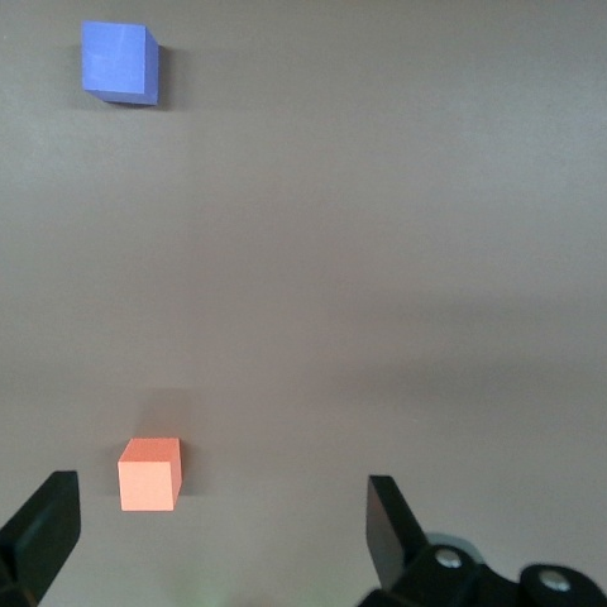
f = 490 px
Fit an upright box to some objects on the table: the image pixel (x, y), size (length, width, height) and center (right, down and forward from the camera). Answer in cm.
blue cube: [119, 60], [6.8, 6.5, 5.9], [-17.6, -23.4, 47.5] cm
orange cube: [149, 468], [6.7, 6.7, 5.9], [-17.9, 20.1, 57.3] cm

